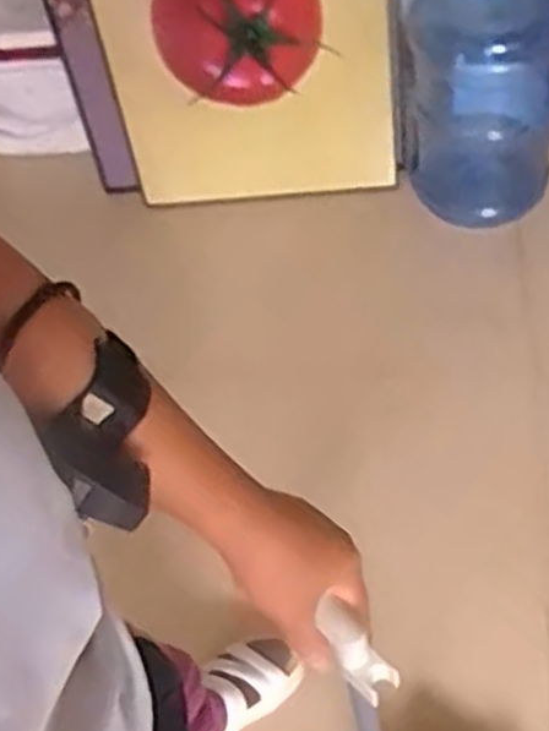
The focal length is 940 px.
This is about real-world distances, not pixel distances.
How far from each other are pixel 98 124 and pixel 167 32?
229mm

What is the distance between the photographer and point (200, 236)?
1.981 metres

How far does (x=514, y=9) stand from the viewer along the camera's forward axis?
169.4cm

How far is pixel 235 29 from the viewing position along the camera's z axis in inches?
70.58

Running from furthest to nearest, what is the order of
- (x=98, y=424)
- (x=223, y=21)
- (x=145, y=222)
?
(x=145, y=222) → (x=223, y=21) → (x=98, y=424)

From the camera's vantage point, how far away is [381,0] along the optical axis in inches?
66.99

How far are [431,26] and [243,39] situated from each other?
0.327 meters

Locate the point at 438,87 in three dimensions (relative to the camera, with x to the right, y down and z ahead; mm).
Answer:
(297, -477, 1780)

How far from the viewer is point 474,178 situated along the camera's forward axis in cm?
183.8

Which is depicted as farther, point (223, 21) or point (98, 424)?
point (223, 21)

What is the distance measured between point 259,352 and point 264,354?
0.038 feet

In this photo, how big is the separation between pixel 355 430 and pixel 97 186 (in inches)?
27.92

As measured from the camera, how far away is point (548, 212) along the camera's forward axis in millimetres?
2025

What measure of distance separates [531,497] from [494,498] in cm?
6.5

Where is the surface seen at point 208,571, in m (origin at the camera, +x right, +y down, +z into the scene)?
(-0.099, 0.309, 1.391)

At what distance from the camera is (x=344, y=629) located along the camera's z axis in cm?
58.2

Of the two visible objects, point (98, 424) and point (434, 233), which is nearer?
point (98, 424)

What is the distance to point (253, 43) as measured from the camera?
70.69 inches

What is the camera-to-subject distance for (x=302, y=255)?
75.91 inches

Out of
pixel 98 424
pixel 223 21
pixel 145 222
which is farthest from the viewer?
pixel 145 222

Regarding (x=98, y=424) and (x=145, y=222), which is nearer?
(x=98, y=424)

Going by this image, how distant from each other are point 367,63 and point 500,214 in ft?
1.187

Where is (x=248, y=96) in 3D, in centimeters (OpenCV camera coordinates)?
(-3.9, -46.8, 185.3)
